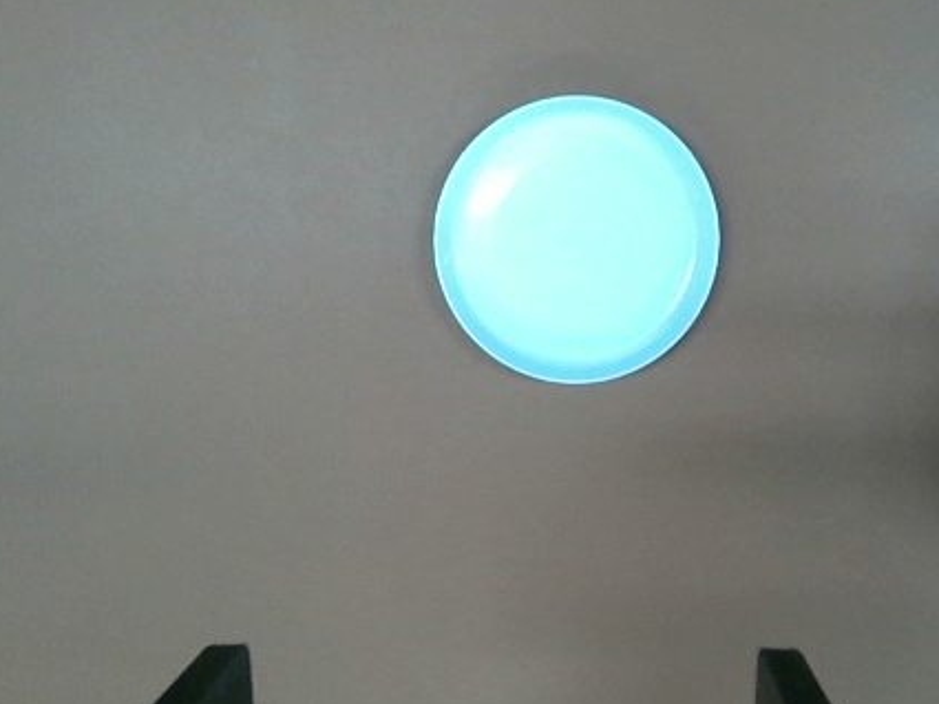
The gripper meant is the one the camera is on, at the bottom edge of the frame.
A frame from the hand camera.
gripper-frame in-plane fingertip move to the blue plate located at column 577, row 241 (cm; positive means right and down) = +2.3, -11.4
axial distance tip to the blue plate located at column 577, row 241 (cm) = 41.4
